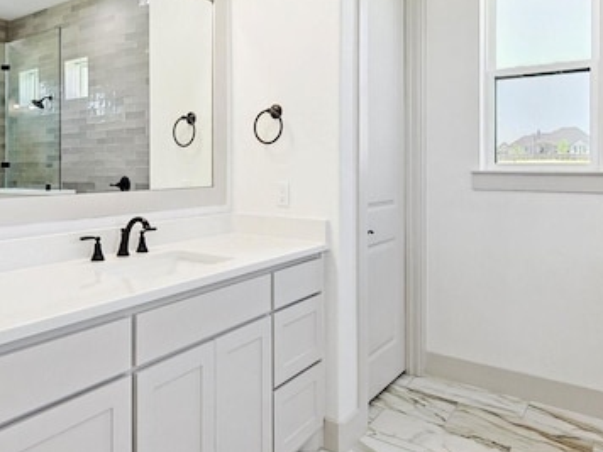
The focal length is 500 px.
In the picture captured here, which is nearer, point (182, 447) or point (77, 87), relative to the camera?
point (182, 447)

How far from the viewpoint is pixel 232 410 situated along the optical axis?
1.69 meters

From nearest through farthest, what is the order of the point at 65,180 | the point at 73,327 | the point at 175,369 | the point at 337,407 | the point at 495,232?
the point at 73,327 → the point at 175,369 → the point at 65,180 → the point at 337,407 → the point at 495,232

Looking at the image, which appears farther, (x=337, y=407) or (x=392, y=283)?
(x=392, y=283)

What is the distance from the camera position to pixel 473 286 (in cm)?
297

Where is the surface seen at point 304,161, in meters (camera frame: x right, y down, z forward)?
(0.00, -0.29, 2.23)

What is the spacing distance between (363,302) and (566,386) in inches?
47.6

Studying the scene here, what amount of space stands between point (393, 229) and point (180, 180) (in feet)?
4.32

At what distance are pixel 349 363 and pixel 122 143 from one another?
1.38 meters

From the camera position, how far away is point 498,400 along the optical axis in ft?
9.38

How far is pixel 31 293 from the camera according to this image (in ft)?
4.22

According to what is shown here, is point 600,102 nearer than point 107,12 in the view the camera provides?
No

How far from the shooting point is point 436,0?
2914 mm

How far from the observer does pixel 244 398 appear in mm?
1744

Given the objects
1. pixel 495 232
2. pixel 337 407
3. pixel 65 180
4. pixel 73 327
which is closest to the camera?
pixel 73 327

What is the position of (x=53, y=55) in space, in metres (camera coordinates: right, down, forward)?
(-0.88, -0.61, 1.67)

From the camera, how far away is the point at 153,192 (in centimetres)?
209

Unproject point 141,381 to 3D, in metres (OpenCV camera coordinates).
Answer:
(-0.43, 0.41, 1.34)

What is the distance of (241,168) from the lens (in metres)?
2.43

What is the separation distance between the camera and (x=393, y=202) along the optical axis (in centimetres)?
294

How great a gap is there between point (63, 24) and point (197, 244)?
101 cm

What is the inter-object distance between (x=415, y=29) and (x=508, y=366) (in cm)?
196

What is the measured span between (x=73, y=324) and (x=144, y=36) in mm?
1350
